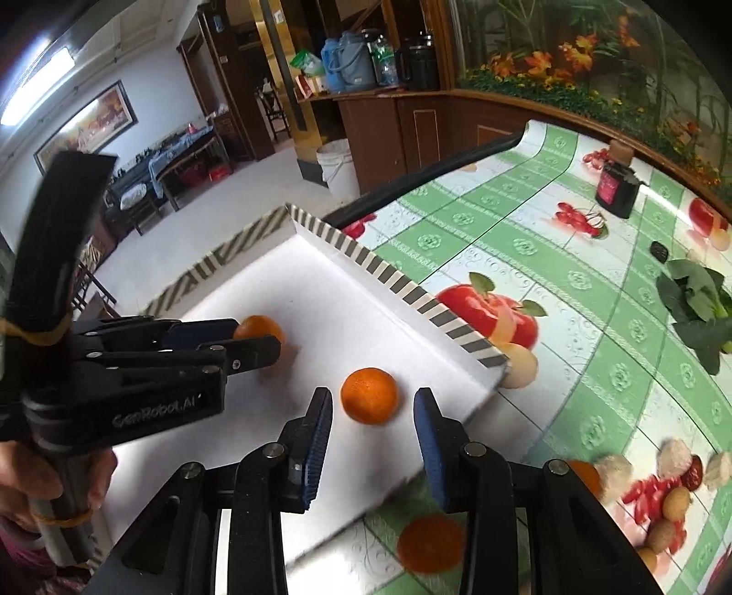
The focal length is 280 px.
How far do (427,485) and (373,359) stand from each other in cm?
8.3

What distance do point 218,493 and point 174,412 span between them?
0.110 ft

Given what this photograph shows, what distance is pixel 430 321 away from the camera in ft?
0.531

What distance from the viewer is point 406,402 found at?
15.7cm

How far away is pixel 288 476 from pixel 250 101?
3.893 meters

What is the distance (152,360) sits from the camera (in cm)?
9.0

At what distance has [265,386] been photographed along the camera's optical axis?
175 mm

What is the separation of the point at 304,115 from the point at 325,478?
7.015ft

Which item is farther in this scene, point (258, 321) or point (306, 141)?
point (306, 141)

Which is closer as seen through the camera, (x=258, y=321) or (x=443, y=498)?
(x=443, y=498)

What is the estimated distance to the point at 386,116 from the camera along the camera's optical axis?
3.457 feet

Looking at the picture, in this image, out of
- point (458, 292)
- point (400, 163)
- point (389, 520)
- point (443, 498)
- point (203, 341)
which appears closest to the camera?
point (443, 498)

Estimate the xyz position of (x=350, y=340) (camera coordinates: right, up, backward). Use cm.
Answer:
(-1.2, -1.0, -18.5)

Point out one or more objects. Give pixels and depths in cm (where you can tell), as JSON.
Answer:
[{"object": "tray", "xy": [320, 284], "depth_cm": 21.7}, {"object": "green fruit-print cloth", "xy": [571, 284], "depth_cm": 18.5}, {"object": "pink label", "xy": [608, 187]}]

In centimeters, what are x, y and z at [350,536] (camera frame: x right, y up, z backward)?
(-1.0, -11.2, -11.9)

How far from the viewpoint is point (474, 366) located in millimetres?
150

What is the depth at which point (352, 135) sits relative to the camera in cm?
130.1

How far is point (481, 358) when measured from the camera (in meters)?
0.142
